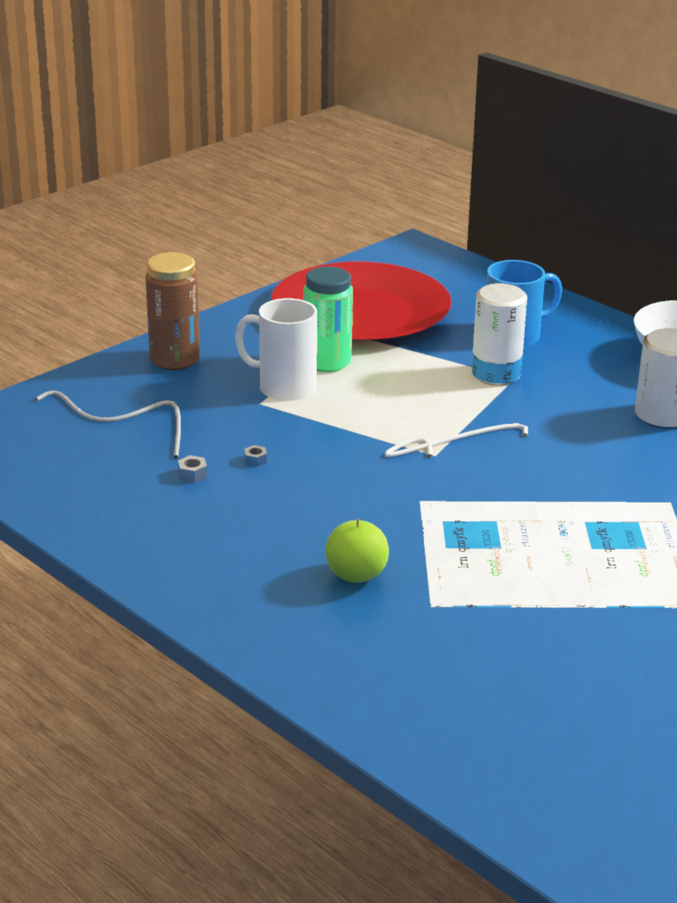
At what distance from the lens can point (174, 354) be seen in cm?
221.2

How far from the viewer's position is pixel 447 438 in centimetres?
207.2

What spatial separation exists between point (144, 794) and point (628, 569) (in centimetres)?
122.4

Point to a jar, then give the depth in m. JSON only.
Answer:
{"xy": [173, 310], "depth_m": 2.178}

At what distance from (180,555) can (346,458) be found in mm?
284

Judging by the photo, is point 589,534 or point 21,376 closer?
point 589,534

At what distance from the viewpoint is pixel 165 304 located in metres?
2.174

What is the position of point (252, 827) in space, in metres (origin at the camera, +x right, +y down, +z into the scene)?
(-0.141, 0.616, 2.716)

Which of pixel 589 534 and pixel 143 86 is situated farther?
pixel 143 86

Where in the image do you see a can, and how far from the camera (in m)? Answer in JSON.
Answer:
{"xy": [499, 334], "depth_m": 2.163}

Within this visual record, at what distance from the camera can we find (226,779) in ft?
9.231

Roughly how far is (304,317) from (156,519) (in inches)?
15.66

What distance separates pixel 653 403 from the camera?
2.098m

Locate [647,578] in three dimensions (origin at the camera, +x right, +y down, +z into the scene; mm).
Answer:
(340, 140, 1826)

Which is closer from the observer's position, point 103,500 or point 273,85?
point 103,500

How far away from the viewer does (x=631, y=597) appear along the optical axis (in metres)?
1.796

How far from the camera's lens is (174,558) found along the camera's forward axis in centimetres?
184.7

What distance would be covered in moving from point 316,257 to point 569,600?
9.810 ft

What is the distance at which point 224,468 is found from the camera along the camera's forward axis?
6.607 ft
